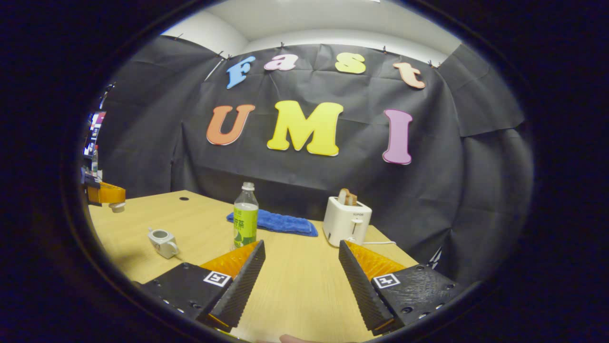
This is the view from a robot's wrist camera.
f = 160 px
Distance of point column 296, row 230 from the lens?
about 536 millimeters
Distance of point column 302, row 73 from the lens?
about 751 millimeters
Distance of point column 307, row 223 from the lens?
about 604 millimeters
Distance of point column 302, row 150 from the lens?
about 713 millimeters
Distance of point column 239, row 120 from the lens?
about 802 millimeters
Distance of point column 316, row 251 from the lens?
about 421 millimeters
